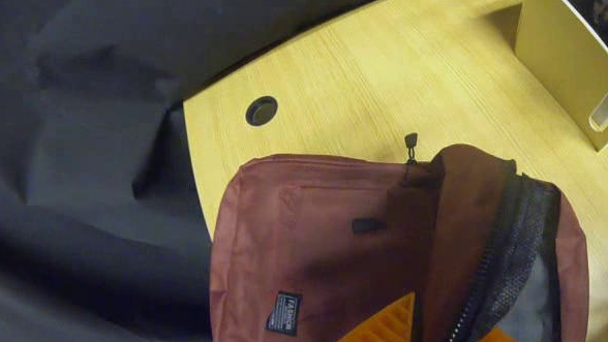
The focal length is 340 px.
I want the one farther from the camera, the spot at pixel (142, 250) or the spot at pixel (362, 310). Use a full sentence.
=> Of the spot at pixel (142, 250) and the spot at pixel (362, 310), the camera is farther from the spot at pixel (142, 250).
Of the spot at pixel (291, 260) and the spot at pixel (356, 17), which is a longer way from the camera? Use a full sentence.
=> Between the spot at pixel (291, 260) and the spot at pixel (356, 17), the one lying at greater depth is the spot at pixel (356, 17).
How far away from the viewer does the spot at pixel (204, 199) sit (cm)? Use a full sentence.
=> The range from the camera to the spot at pixel (204, 199) is 51.9 cm.
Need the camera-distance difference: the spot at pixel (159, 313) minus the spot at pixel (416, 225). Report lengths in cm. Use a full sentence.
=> How much farther the spot at pixel (159, 313) is than the spot at pixel (416, 225) from the camera: 23.6 cm.
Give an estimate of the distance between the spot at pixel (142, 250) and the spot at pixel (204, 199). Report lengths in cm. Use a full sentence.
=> The straight-line distance between the spot at pixel (142, 250) and the spot at pixel (204, 199) is 21.2 cm.
